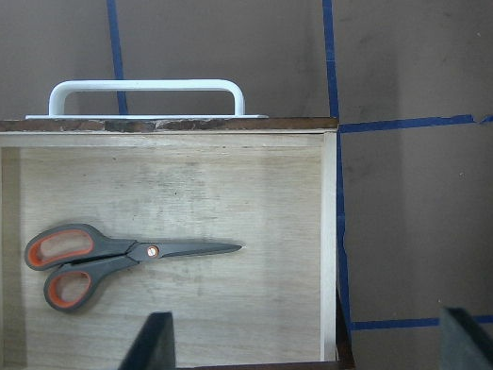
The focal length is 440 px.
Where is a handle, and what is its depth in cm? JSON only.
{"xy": [72, 243], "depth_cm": 40.1}
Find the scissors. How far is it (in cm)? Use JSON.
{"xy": [86, 255], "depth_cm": 39.5}
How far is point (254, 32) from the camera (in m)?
0.493
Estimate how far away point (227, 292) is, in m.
0.400
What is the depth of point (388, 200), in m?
0.508
